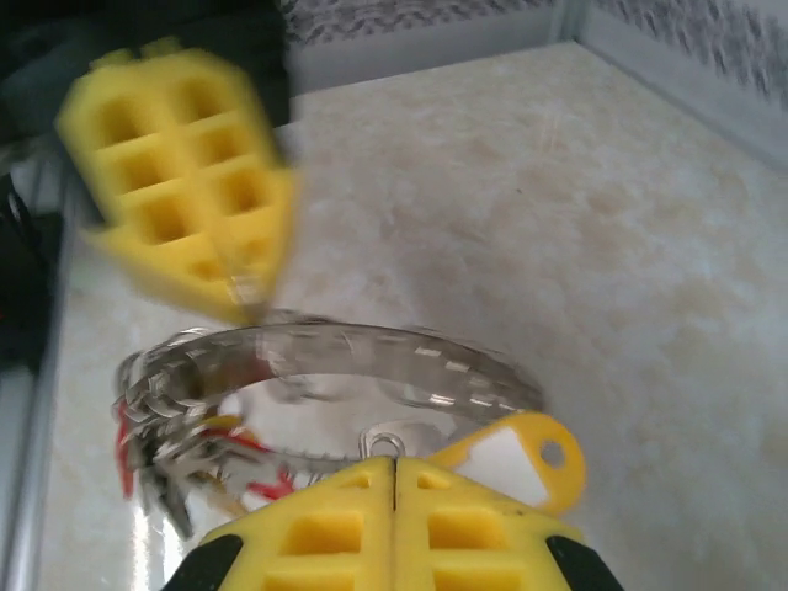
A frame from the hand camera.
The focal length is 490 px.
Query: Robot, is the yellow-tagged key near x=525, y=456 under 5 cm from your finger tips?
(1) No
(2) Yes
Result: (2)
